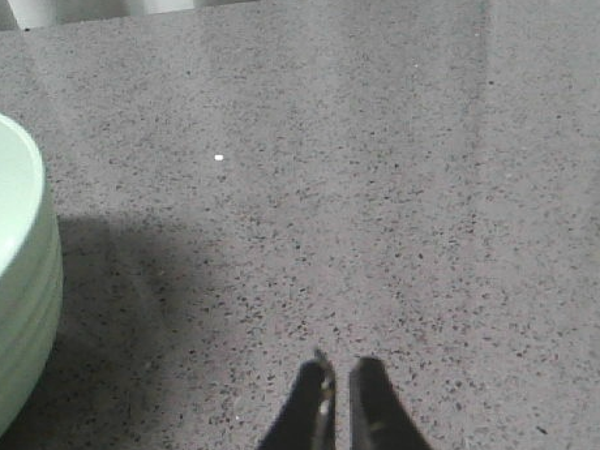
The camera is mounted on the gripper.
Question: depth from camera for pixel <118, 127>
Answer in centimeters. Just the number.
Answer: 44.6

Question: Which of these two is further from the camera: pixel <51, 183>, pixel <498, 235>?
Answer: pixel <51, 183>

Question: Estimate depth: pixel <192, 291>. Answer in centimeters. Just the number.
Answer: 31.4

Question: How far from the camera would you say pixel <405, 138> is? Answer in centimeters. Just the number.
Answer: 39.1

